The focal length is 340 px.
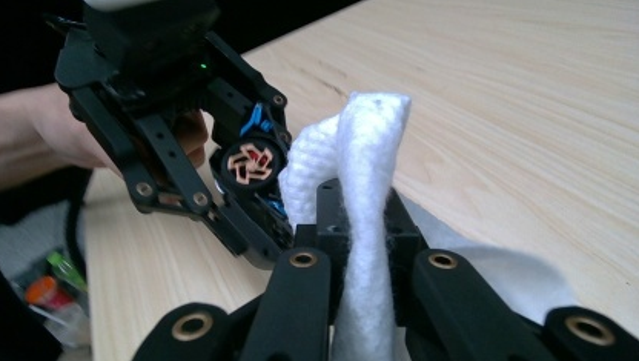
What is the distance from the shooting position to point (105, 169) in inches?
13.19

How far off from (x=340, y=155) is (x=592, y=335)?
65 mm

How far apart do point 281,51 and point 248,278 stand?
1.113 feet

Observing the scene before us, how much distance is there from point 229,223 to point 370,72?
0.269 metres

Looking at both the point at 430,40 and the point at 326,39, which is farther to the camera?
the point at 326,39

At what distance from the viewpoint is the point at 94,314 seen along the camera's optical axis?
216 mm

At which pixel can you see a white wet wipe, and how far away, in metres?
(363,188), 0.087 metres

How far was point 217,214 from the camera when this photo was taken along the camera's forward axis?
0.148 meters

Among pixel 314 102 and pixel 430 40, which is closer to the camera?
pixel 314 102

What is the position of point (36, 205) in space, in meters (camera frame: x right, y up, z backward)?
(-1.013, -0.088, -1.184)

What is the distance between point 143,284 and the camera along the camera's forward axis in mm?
224

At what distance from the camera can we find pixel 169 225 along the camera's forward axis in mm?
260

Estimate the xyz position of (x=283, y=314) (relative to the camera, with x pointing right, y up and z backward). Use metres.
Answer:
(-0.006, -0.022, -0.054)

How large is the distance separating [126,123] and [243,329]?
127 millimetres

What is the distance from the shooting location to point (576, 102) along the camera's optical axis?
10.29 inches

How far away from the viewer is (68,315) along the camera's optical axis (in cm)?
92.0

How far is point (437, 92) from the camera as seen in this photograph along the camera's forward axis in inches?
12.15

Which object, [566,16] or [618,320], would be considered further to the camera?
[566,16]
